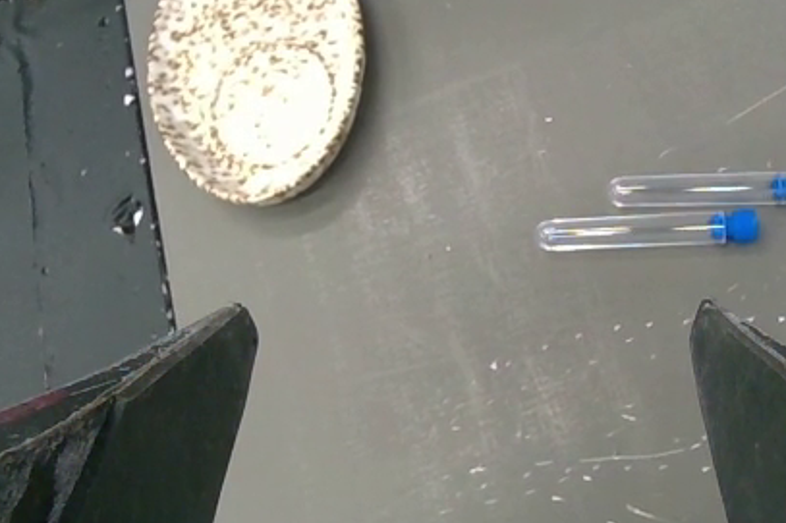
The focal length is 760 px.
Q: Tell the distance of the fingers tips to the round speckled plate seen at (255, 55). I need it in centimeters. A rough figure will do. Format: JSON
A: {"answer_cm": 28}
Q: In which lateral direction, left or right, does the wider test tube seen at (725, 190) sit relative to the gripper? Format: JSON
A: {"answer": "right"}
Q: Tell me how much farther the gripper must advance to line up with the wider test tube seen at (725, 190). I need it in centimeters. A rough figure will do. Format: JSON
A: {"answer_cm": 13}
